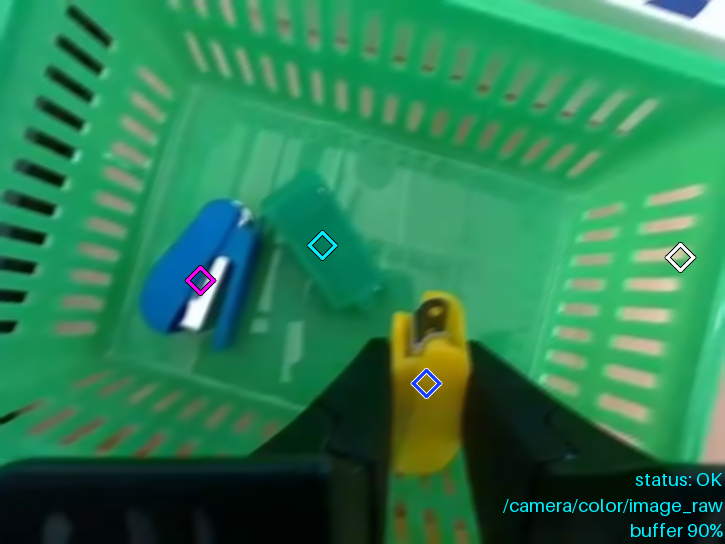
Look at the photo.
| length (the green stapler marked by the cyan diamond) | 3.9 centimeters |
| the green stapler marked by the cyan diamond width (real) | 1.7 centimeters |
